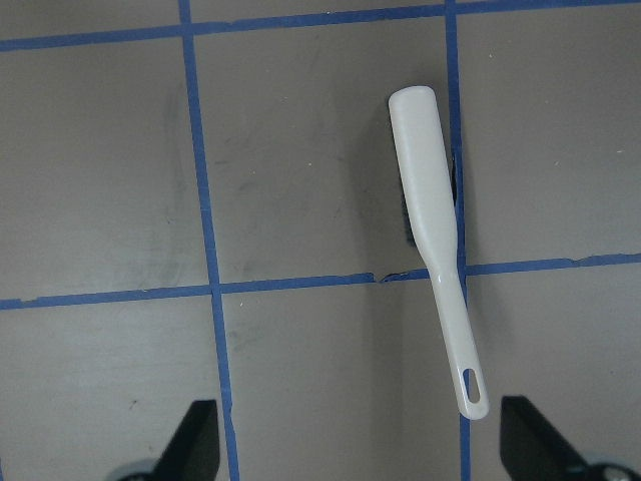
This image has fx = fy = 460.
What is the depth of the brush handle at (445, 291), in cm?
37.3
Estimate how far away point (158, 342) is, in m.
0.455
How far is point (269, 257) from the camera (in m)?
0.444
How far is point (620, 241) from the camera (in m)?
0.443
